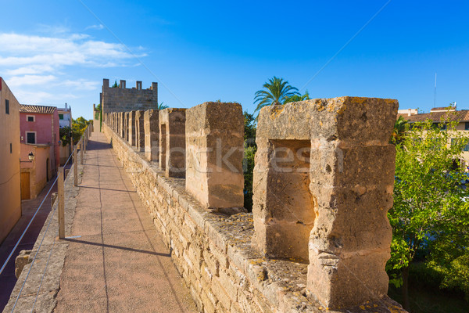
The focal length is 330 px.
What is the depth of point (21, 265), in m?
4.535
